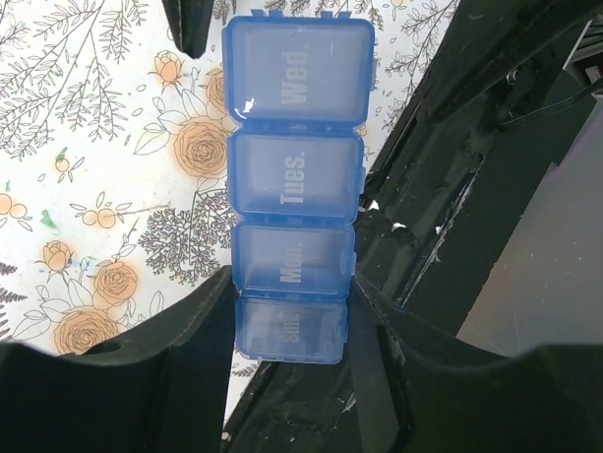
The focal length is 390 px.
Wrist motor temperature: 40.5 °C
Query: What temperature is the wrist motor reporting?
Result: The wrist motor is reporting 40.5 °C.
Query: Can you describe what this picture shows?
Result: A black gripper holds a translucent blue pill organizer with day labels above a white surface with a floral pattern, with a dark area and a grey surface to the right.
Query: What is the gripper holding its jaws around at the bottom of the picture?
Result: a blue pill organizer
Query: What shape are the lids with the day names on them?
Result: rectangular with rounded corners
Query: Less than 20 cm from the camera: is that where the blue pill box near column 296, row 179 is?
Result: Yep.
